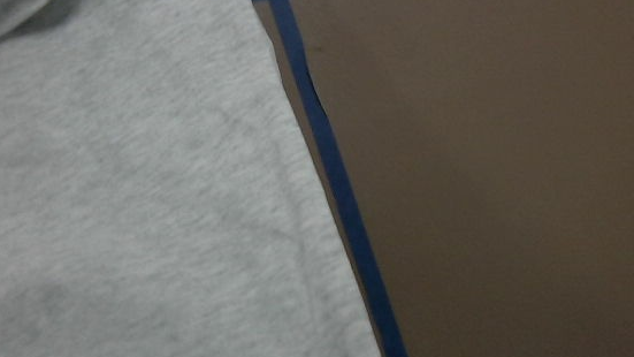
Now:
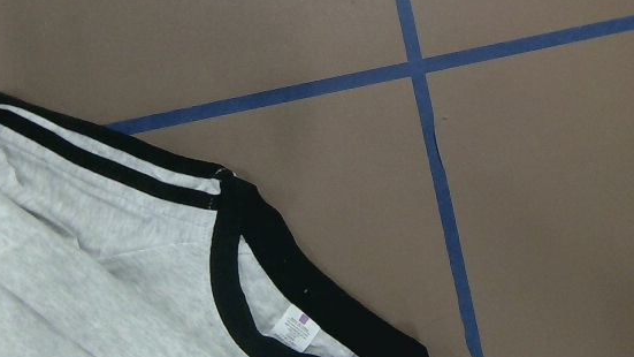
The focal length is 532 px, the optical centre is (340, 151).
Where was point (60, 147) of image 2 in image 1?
out of view
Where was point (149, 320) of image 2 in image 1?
out of view
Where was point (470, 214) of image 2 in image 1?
[366, 171]
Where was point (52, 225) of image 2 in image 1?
out of view
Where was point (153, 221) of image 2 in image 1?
out of view
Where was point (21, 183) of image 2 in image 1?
out of view
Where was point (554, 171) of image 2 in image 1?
[467, 105]
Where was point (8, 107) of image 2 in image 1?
out of view
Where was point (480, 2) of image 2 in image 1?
out of view
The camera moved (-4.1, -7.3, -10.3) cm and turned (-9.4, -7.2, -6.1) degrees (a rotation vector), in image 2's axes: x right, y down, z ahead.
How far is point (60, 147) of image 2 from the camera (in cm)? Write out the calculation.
Same point in image 1: out of view, so can't triangulate
Depth by eye ≈ 34.2 cm
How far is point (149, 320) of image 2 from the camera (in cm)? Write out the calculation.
Same point in image 1: out of view, so can't triangulate
Depth by eye ≈ 34.5 cm
